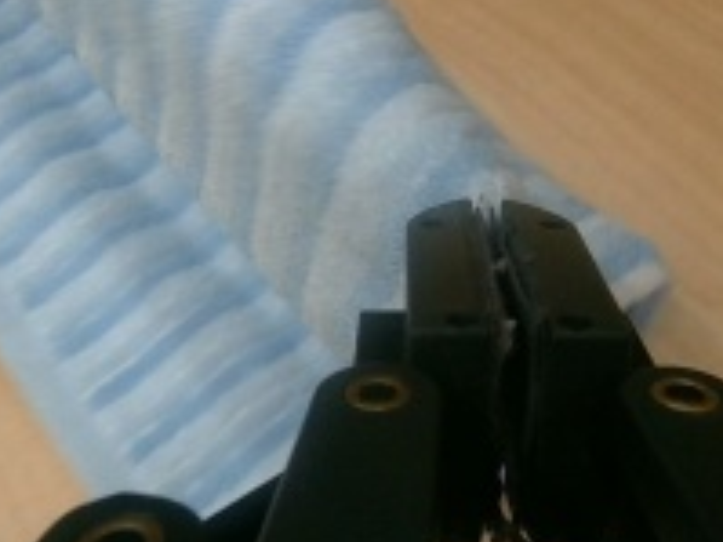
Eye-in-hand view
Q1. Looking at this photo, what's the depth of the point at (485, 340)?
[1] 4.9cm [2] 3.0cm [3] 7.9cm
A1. 3

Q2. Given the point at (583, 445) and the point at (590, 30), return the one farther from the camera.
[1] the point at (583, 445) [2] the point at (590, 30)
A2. 2

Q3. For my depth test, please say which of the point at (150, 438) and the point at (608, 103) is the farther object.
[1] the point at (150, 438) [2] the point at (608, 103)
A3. 2

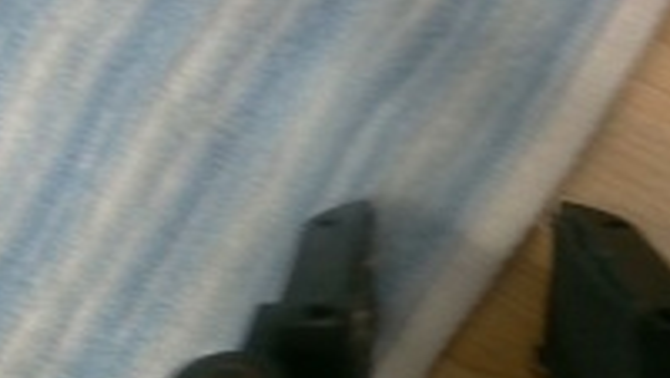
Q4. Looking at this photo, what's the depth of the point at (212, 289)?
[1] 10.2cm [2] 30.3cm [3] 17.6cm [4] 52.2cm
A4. 1

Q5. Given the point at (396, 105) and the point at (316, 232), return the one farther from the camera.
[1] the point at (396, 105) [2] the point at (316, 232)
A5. 1

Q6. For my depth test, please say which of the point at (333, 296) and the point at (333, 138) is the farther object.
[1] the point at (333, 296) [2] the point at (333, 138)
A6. 2

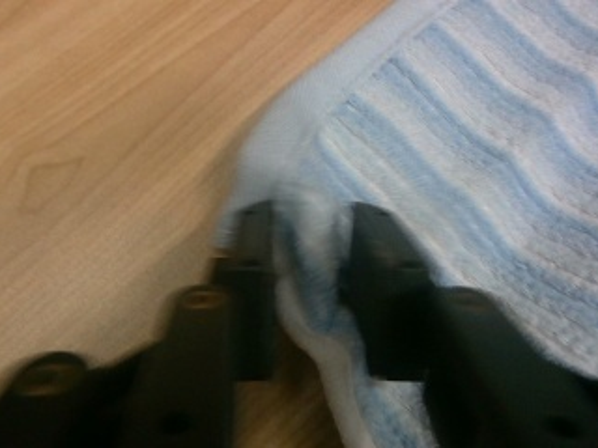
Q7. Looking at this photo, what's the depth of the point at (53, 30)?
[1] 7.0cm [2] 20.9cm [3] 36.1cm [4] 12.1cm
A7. 4

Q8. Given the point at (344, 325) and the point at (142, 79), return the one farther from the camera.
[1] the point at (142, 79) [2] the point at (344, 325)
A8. 1

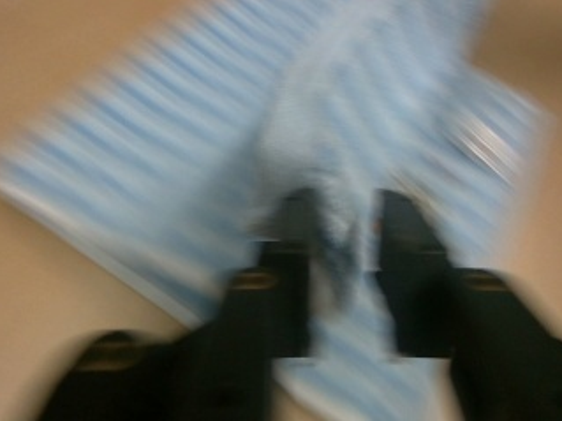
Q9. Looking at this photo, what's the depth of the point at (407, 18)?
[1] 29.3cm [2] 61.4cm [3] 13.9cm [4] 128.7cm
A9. 1

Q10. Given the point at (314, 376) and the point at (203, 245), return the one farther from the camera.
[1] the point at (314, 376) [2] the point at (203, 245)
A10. 2

